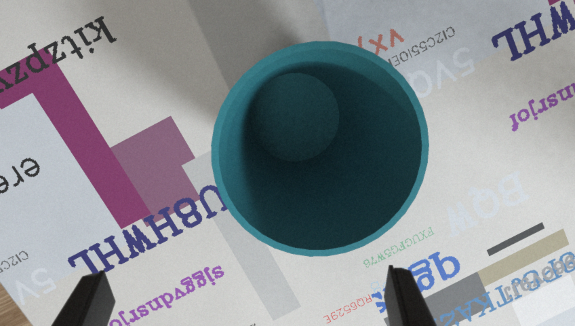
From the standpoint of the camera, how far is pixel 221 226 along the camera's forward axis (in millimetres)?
314

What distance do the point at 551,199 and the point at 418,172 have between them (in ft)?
0.62

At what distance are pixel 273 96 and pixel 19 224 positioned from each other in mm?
183

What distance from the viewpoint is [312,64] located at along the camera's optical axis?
0.786ft

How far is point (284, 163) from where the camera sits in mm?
297

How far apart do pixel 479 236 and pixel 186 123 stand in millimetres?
216

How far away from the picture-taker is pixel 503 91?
30.8cm

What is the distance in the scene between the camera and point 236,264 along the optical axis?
321mm

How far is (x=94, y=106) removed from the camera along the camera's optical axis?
0.951 feet

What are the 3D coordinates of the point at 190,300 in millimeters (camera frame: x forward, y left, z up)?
(324, 67, -95)

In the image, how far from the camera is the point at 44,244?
0.31 meters

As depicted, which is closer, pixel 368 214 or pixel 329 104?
pixel 368 214

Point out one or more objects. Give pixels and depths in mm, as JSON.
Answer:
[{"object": "cup", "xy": [319, 149], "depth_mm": 303}]

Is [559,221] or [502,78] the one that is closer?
[502,78]

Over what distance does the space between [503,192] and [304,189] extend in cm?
15.4

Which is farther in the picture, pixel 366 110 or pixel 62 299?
pixel 62 299

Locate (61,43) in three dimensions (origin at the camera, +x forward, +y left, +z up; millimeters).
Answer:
(280, 135, 71)

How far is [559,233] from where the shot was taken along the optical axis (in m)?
0.34
